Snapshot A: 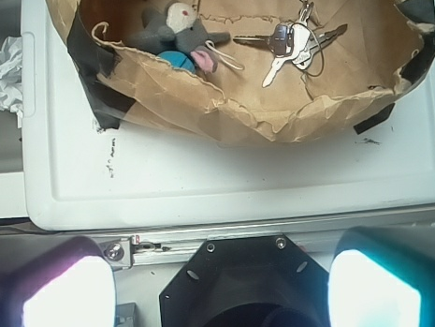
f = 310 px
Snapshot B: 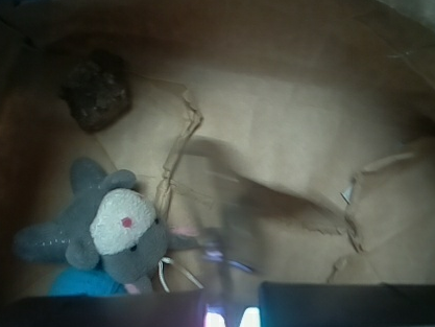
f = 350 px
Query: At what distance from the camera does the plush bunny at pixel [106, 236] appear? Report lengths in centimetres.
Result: 14.4 cm
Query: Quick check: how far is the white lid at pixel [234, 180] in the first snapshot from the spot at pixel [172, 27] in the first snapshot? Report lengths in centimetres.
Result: 13.9 cm
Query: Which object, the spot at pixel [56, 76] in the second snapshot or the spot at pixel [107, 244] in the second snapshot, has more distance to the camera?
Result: The spot at pixel [56, 76] in the second snapshot
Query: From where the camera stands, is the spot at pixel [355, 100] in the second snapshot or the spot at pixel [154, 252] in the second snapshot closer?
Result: The spot at pixel [154, 252] in the second snapshot
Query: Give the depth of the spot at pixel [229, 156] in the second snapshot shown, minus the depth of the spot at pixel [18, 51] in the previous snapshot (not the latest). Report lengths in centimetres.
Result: -11.8 cm
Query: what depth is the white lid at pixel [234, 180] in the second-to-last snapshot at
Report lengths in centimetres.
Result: 28.0 cm
